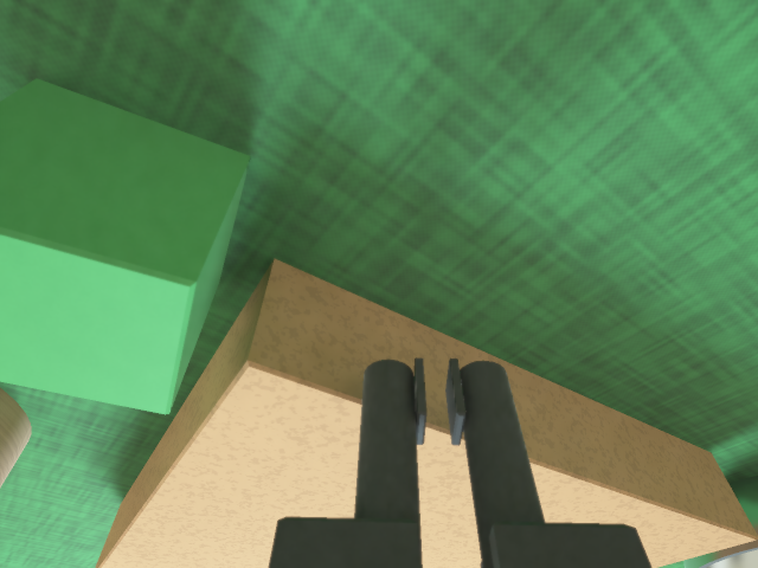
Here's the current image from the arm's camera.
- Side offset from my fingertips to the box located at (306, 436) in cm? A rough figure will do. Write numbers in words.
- Three centimetres to the left
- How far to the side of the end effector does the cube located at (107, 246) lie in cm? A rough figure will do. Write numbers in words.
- Five centimetres to the left
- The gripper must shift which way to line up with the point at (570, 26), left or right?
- Right
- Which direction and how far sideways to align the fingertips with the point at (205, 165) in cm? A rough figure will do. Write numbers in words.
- Five centimetres to the left
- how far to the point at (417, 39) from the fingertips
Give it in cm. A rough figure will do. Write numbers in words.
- Seven centimetres
